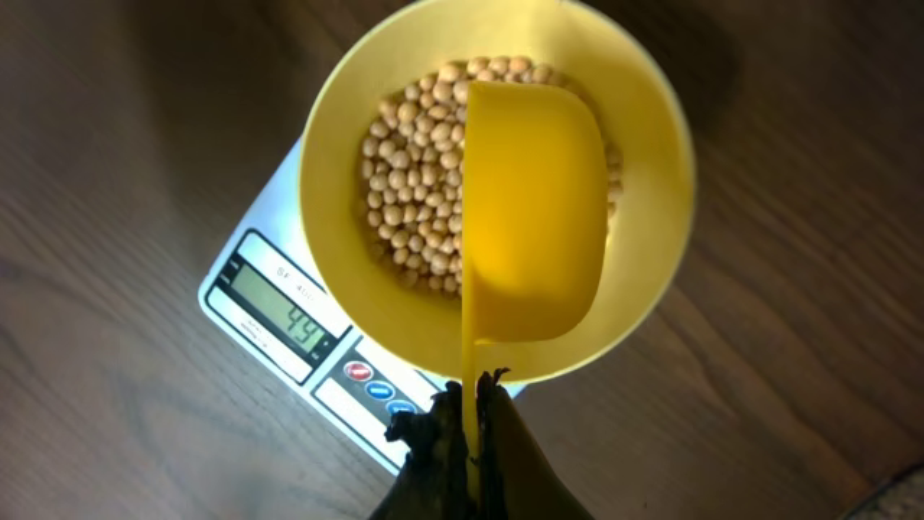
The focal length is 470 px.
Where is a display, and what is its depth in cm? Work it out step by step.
Location: (293, 322)
Edge pixels: (237, 273), (318, 345)
Apparent span = √((318 − 237)² + (345 − 273)²) = 108 px
Real span ≈ 5.3 cm
Distance from the camera = focal length × real span ÷ apparent span = 470 × 5.3 ÷ 108 = 23.1 cm
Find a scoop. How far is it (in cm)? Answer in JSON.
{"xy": [534, 211], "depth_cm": 9.7}
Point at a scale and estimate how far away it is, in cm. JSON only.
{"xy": [264, 298], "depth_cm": 23.1}
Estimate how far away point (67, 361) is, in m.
0.278
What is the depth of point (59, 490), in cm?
30.1
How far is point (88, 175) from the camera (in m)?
0.249
